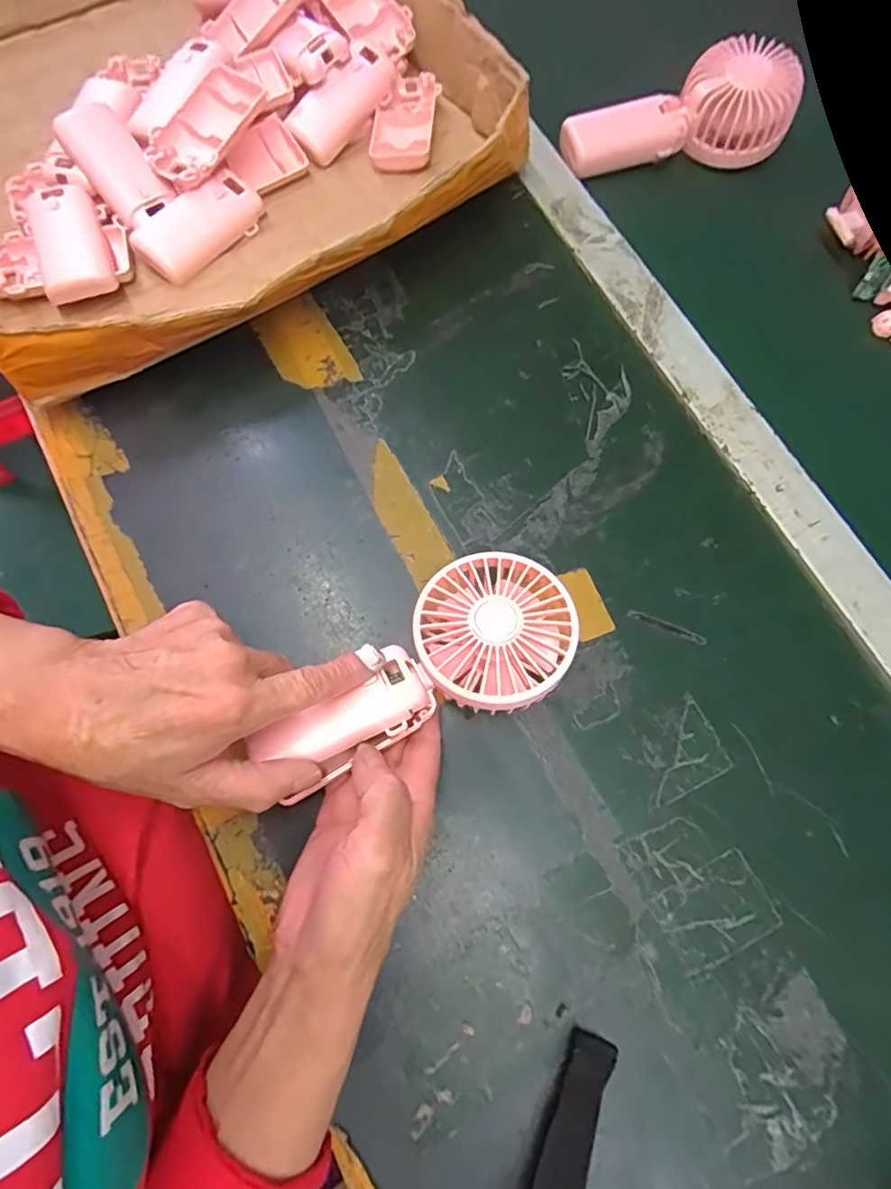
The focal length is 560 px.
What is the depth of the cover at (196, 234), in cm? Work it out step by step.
Edge pixels: (146, 264), (249, 188)
Actual size ≈ 9.2 cm
Size in the image = √((249 - 146)² + (264 - 188)²) = 128 px
Depth = focal length × actual size / size in the image = 560 × 9.2 / 128 = 40.2 cm
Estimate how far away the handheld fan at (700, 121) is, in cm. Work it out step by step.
Edge pixels: (579, 178), (802, 64)
Actual size ≈ 19.3 cm
Size in the image = √((802 - 579)² + (178 - 64)²) = 250 px
Depth = focal length × actual size / size in the image = 560 × 19.3 / 250 = 43.2 cm
